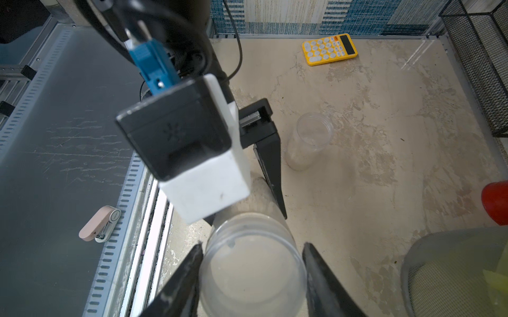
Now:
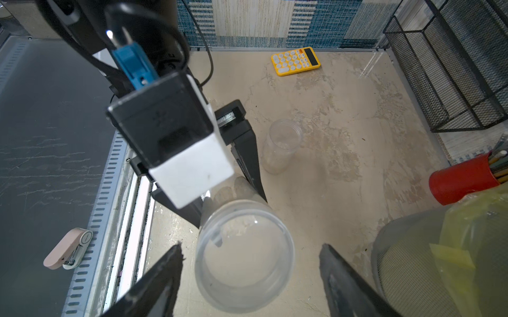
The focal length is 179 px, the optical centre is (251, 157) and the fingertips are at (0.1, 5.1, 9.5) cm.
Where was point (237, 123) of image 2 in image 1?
[262, 123]
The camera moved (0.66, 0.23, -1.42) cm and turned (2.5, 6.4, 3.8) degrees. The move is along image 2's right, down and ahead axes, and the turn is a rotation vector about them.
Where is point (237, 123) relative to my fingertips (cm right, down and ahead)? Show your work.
Match in image 1: (262, 123)
Lens distortion: small
Corrected for the turn = (262, 123) rotated by (-2.5, -6.4, -3.8) degrees = (240, 131)
Parallax in y = 131 - 123 = 8 px, too small to triangulate
Estimated depth: about 15.1 cm
Right of the camera: about -1.1 cm
Down from the camera: about -2.7 cm
Offset = (right, down, depth) - fingertips = (-1.1, -2.7, 15.1) - (0.1, 5.1, 9.5) = (-1.2, -7.8, 5.6) cm
Between the fingers? no
